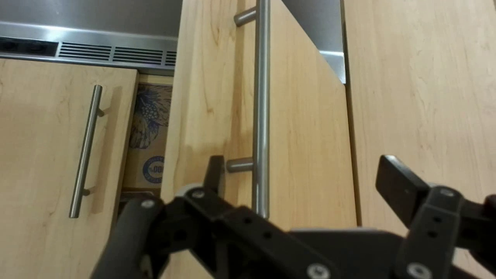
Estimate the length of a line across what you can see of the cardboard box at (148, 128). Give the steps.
Actual span ≈ 20.0 cm
Edge pixels: (141, 188), (156, 76)
Apparent span = √((156 − 141)² + (188 − 76)²) = 113 px
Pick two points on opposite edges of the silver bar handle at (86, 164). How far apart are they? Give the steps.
Actual span ≈ 19.7 cm
Edge pixels: (76, 218), (101, 86)
Apparent span = √((101 − 76)² + (218 − 86)²) = 134 px
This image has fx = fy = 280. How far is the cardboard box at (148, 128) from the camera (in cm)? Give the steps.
Distance = focal length × actual span / apparent span = 280 × 20.0 / 113 = 49.6 cm
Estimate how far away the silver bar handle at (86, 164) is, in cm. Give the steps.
Distance = focal length × actual span / apparent span = 280 × 19.7 / 134 = 41.2 cm
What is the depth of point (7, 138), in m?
0.428
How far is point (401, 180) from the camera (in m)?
0.137
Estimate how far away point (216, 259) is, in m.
0.099
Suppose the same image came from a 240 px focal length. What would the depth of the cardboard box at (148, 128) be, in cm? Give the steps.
Distance = focal length × actual span / apparent span = 240 × 20.0 / 113 = 42.5 cm
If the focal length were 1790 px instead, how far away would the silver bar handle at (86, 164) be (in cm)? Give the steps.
Distance = focal length × actual span / apparent span = 1790 × 19.7 / 134 = 263.2 cm
